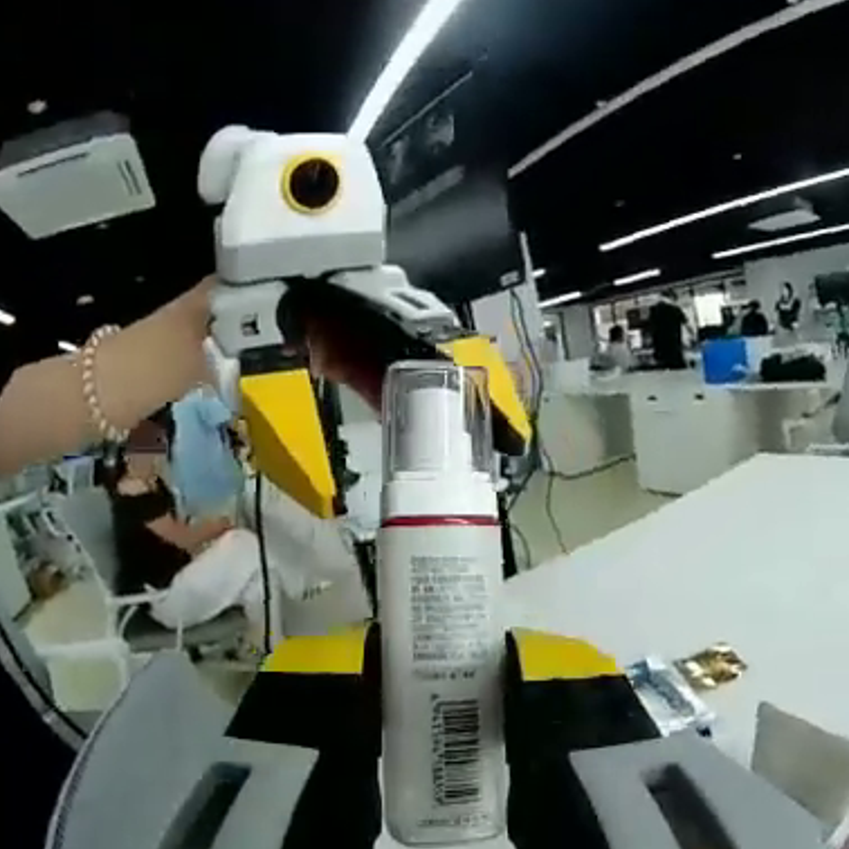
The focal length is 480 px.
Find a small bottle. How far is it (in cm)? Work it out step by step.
Pixel: (441, 555)
Endpoints: (380, 604), (495, 603)
Span in the image = sqrt((495 - 380)**2 + (604 - 603)**2) = 115 px
Actual span ~ 2.6 cm
Distance = focal length * actual span / span in the image = 480 * 2.6 / 115 = 10.9 cm
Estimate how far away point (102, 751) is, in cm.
18.0
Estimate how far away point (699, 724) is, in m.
0.308
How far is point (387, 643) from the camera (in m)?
0.100
